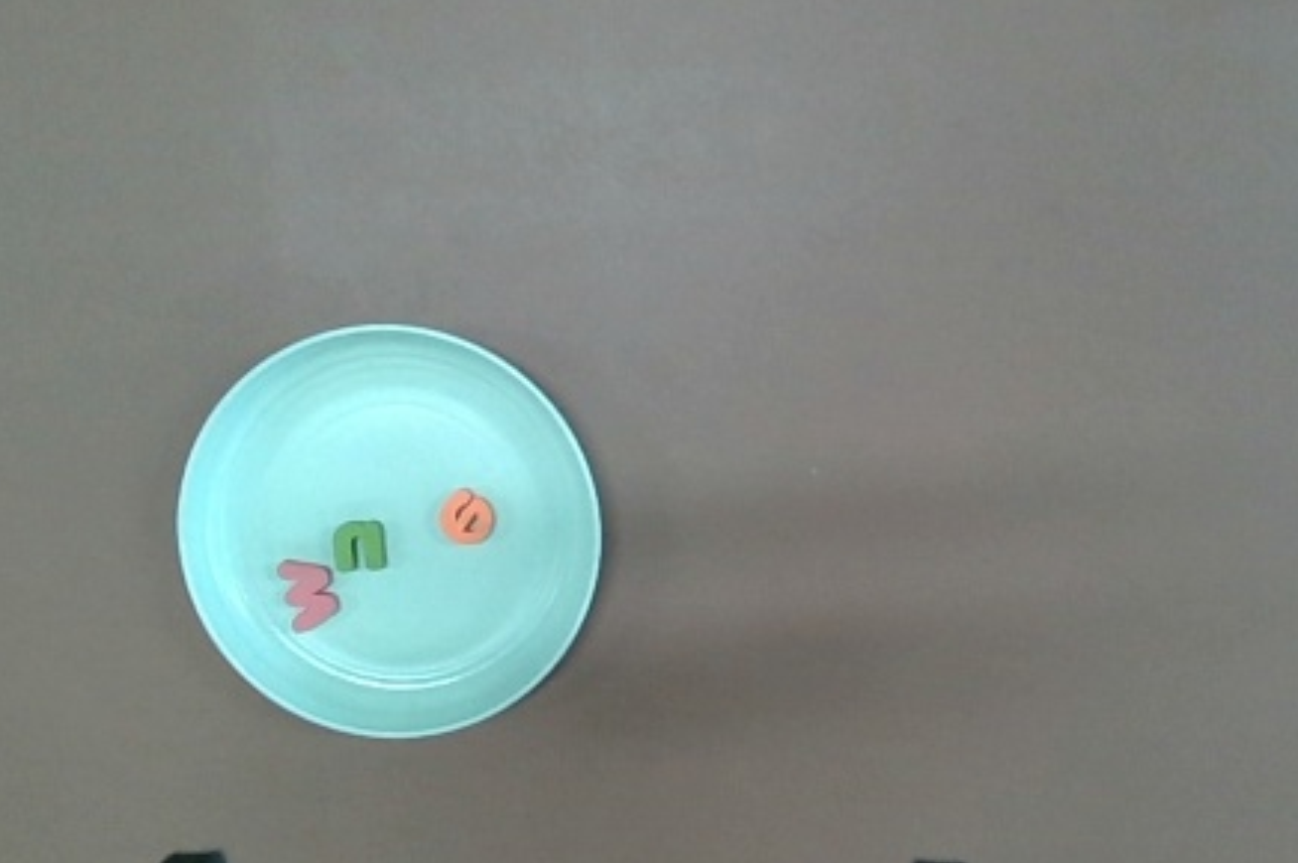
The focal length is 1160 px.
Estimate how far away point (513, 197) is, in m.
0.545
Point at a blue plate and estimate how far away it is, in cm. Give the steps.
Position in the image: (388, 492)
Endpoints: (180, 531), (599, 531)
Apparent span = 599 - 180 = 419 px
True span ≈ 19.8 cm
Depth = focal length · true span / apparent span = 1160 · 19.8 / 419 = 54.8 cm
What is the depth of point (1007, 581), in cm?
57.0
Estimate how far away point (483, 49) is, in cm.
53.5
